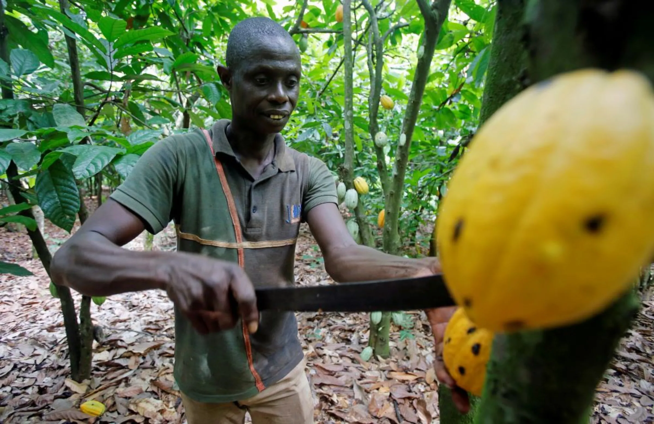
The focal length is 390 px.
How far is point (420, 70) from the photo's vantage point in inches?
76.3

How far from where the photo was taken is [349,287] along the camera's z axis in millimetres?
719

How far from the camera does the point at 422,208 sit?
3.84 meters

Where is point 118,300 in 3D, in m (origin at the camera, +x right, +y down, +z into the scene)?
(-1.92, 0.82, 3.61)

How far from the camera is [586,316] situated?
0.35 meters

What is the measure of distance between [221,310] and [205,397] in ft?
2.79

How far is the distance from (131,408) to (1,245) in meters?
4.95

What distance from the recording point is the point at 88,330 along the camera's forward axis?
2389 mm

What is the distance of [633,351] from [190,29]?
4.09 meters

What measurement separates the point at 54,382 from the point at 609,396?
11.5 feet

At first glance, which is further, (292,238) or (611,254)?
(292,238)

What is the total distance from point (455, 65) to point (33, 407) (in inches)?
151

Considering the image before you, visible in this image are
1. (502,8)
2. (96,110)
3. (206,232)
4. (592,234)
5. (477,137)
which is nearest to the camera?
(592,234)

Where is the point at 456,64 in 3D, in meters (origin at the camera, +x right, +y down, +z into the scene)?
(0.92, -1.04, 2.77)

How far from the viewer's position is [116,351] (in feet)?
9.34

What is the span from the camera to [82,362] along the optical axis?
245cm

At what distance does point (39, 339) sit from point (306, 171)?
2.62 m

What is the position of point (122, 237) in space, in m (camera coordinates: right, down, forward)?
(-0.65, 0.08, 1.25)

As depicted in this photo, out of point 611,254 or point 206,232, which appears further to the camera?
point 206,232

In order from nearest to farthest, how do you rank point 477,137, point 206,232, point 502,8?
point 477,137, point 502,8, point 206,232

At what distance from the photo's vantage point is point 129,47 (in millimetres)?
1651

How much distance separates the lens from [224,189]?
58.9 inches
